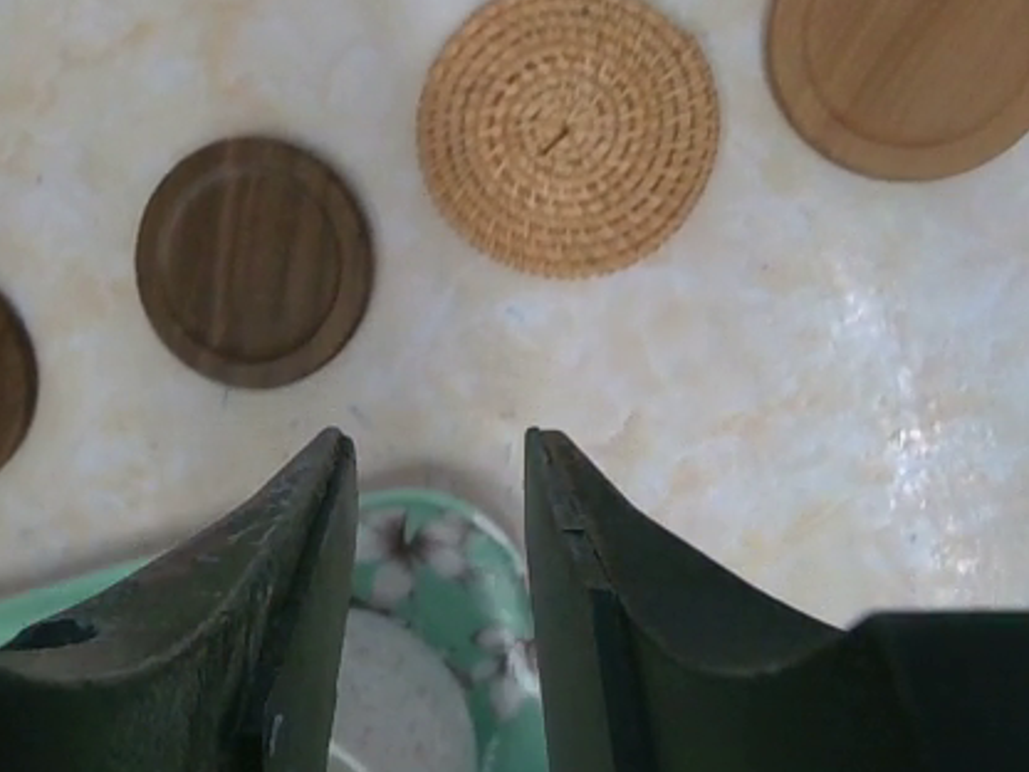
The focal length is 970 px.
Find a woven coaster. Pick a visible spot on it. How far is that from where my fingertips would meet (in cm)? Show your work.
Where the fingertips would meet: at (440, 451), depth ~ 14.9 cm
Woven coaster: at (567, 124), depth ~ 32.2 cm
Forward = object depth - fingertip depth = 32.2 - 14.9 = 17.3 cm
Right of the fingertips ~ 3.8 cm
Down from the fingertips ~ -8.5 cm
Straight-line distance = sqrt(forward**2 + right**2 + down**2) = sqrt(17.3**2 + 3.8**2 + (-8.5)**2) = 19.6 cm
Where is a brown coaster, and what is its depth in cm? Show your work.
Location: (253, 251)
Opposite edges: (254, 139), (254, 387)
Span in pixels = 387 - 139 = 248 px
Actual span ~ 8.8 cm
Distance from the camera = focal length * actual span / span in pixels = 970 * 8.8 / 248 = 34.4 cm
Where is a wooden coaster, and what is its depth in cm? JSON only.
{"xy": [923, 25], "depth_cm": 30.0}
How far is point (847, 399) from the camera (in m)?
0.317
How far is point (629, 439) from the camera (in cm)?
33.1
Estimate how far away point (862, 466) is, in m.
0.318
